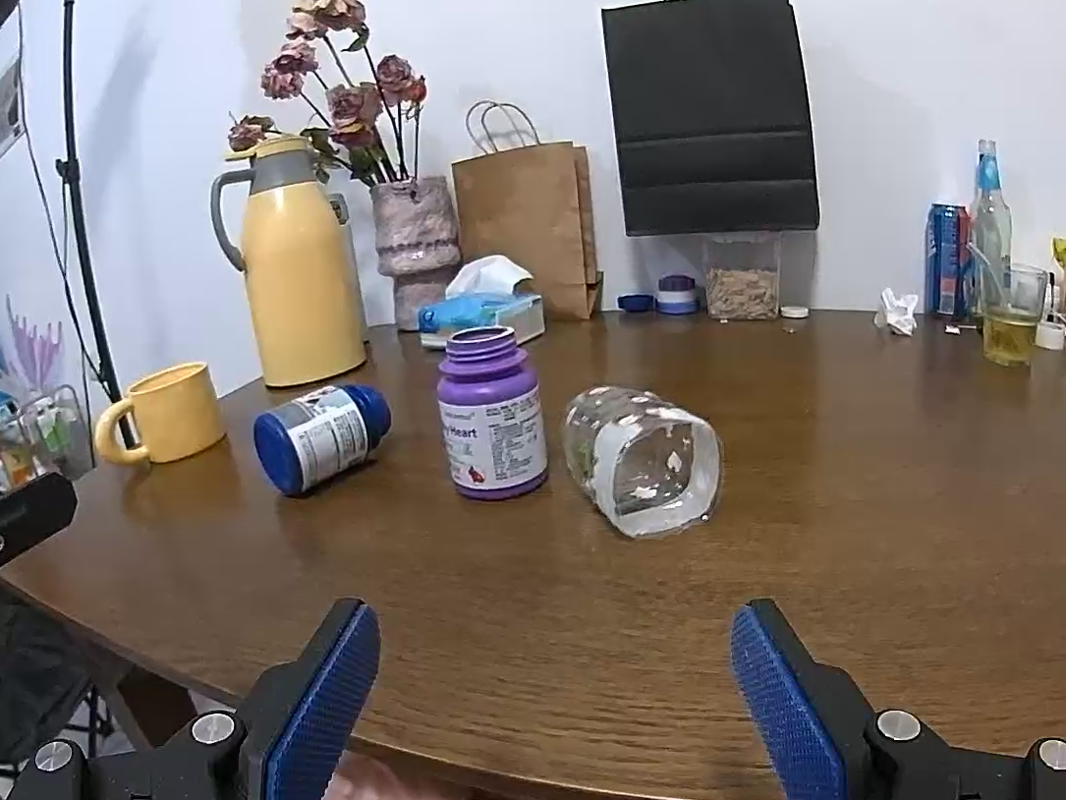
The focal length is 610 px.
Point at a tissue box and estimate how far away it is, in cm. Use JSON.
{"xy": [453, 315], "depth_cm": 74.4}
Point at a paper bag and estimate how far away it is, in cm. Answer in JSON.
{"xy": [524, 200], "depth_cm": 84.6}
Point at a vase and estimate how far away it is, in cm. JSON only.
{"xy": [415, 213], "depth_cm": 84.6}
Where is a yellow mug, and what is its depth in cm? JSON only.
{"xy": [174, 409], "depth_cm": 50.0}
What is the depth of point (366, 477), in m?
0.43
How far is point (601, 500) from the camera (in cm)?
32.2
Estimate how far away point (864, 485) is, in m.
0.34
